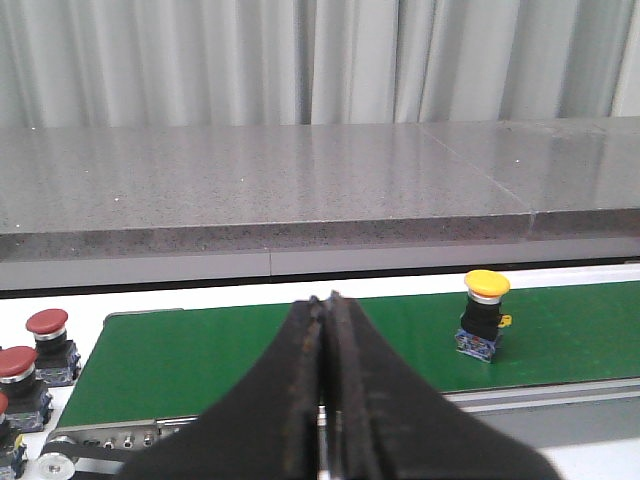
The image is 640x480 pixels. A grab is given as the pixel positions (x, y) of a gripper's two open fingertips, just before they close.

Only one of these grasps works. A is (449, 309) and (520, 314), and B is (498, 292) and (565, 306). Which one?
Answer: A

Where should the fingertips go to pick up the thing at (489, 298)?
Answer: [[450, 300], [516, 320]]

